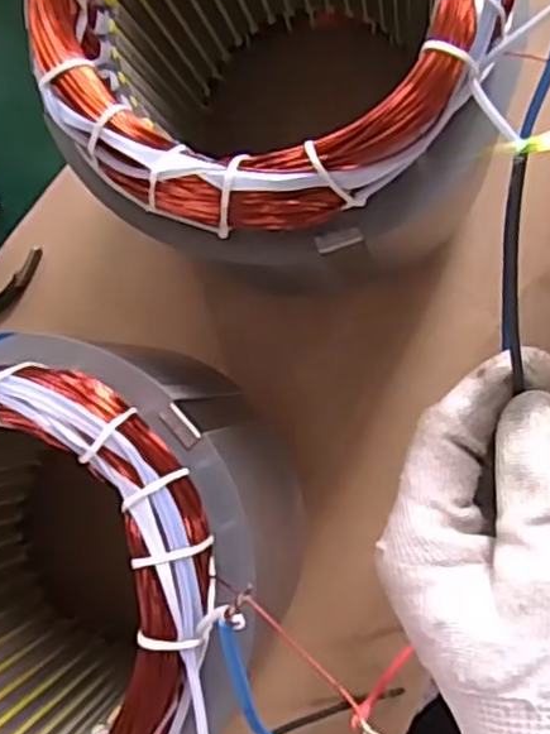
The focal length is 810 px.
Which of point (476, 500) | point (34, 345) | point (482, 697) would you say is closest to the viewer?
point (482, 697)

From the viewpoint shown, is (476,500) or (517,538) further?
(476,500)

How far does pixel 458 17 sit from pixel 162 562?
16.4 centimetres

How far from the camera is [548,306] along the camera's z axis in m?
0.375

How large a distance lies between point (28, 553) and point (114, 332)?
0.358ft

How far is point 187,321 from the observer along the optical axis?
15.36 inches

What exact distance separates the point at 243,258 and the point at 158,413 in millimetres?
55

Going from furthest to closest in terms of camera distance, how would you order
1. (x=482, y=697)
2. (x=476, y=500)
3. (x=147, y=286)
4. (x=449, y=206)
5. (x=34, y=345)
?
1. (x=147, y=286)
2. (x=449, y=206)
3. (x=34, y=345)
4. (x=476, y=500)
5. (x=482, y=697)

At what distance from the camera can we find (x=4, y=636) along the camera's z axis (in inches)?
12.92

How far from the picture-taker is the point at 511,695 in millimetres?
206

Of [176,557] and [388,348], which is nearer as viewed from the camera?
[176,557]

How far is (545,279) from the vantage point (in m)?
0.367

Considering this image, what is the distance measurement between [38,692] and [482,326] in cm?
22.9

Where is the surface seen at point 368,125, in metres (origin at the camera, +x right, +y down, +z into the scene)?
(0.025, -0.064, 0.210)

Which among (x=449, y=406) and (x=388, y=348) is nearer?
(x=449, y=406)

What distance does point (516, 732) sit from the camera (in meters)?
0.207

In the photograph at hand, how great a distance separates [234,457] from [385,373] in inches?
3.84

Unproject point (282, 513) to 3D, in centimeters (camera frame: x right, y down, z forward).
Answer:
(0.3, 5.8, 32.7)

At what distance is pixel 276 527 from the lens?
12.68 inches

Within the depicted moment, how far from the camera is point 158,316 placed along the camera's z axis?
0.395m

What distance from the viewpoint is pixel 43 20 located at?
224 mm

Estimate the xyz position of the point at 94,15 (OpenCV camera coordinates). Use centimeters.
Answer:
(-5.7, -11.1, 25.1)
